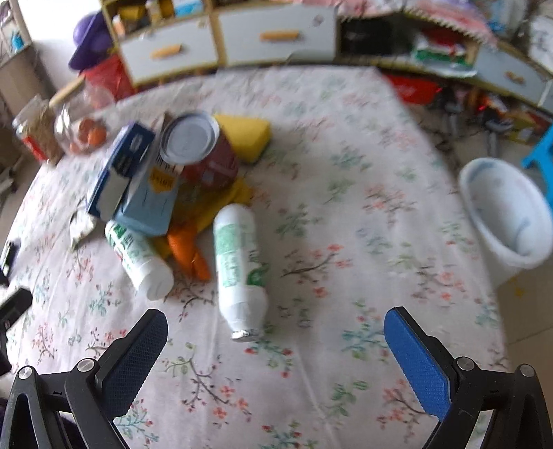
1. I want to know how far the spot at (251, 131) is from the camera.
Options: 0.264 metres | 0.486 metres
0.264 metres
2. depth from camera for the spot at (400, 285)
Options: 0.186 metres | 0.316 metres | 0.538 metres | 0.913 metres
0.186 metres
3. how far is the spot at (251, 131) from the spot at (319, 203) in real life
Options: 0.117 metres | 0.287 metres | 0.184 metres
0.117 metres
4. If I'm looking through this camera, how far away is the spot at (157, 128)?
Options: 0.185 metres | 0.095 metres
0.185 metres
